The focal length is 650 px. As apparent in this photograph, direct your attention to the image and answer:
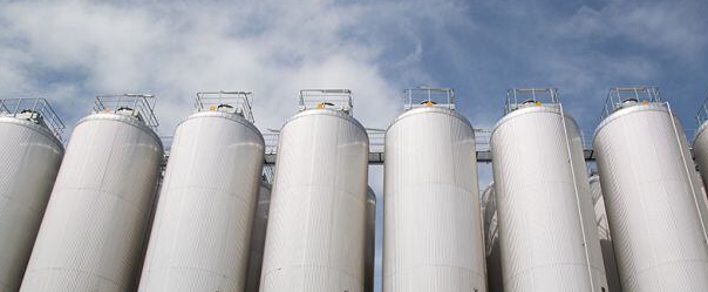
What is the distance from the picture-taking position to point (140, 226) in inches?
1064

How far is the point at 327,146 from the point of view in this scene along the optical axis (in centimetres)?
2643

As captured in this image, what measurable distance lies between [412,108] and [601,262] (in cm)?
1024

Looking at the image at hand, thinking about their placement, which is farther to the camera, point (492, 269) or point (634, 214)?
point (492, 269)

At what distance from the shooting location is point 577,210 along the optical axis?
23.9 m

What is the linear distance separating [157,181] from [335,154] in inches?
353

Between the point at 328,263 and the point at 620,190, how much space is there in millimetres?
11914

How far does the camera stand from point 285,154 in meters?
26.9

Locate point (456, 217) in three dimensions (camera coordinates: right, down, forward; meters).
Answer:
(3.85, 2.69, 24.18)

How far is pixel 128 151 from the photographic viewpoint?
27.2 metres

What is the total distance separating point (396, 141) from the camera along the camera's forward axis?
27.1 metres

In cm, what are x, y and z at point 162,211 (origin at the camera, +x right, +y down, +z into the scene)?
(-728, 250, 2488)

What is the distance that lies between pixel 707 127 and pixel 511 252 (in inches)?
435

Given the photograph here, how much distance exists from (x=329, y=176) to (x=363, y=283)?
4.49m

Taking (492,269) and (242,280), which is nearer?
(242,280)

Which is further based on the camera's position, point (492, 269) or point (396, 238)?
point (492, 269)

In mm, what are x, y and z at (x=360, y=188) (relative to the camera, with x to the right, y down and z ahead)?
(270, 1734, 26600)

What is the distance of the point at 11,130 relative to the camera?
27785 millimetres

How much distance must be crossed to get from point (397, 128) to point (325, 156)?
141 inches

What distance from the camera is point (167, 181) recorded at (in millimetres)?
26008

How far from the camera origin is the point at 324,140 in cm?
2657
